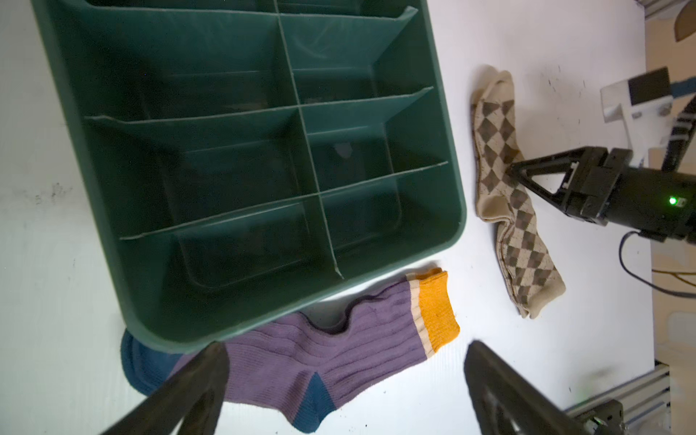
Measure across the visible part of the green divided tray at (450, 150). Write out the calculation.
Actual size ≈ 23.6 cm
Edge pixels: (85, 186), (443, 88)
Apparent size = √((443 − 85)² + (186 − 88)²) = 371 px
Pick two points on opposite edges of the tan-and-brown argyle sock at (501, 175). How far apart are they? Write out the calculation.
Actual size ≈ 31.4 cm
Edge pixels: (479, 86), (537, 315)
Apparent size = √((537 − 479)² + (315 − 86)²) = 236 px
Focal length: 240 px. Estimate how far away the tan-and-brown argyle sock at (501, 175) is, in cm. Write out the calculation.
Depth = focal length × actual size ÷ apparent size = 240 × 31.4 ÷ 236 = 31.9 cm
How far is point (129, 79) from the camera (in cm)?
18.3
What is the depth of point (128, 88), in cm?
17.7
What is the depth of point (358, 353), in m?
0.25
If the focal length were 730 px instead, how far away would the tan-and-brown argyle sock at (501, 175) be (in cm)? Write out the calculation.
Depth = focal length × actual size ÷ apparent size = 730 × 31.4 ÷ 236 = 97.1 cm
